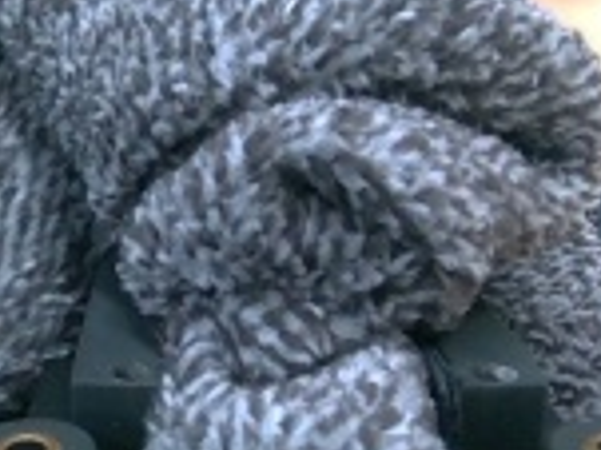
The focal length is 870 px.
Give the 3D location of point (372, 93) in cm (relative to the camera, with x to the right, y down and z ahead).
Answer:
(0.7, -1.3, 8.5)

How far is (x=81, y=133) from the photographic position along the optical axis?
8.5 cm

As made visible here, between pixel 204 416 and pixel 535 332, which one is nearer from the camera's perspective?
pixel 204 416

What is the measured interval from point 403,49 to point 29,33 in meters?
0.037

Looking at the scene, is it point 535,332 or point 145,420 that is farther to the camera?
point 535,332

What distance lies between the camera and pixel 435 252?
0.258ft

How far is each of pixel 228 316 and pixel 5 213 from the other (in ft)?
0.090

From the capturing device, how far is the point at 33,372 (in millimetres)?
86

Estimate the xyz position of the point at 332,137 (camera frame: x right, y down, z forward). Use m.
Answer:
(0.003, -0.008, 0.078)

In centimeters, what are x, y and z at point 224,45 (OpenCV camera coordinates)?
(-0.7, -1.7, 8.1)

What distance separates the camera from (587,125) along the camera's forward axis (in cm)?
9.4

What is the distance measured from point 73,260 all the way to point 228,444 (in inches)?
1.18

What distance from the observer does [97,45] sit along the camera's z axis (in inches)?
3.29

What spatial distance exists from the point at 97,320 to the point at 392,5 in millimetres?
41

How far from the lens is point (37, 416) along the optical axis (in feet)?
0.265

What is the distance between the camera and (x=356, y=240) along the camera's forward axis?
7.9 cm

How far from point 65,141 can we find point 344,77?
0.029 m

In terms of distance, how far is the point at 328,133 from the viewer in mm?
78

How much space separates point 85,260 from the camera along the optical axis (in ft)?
0.298
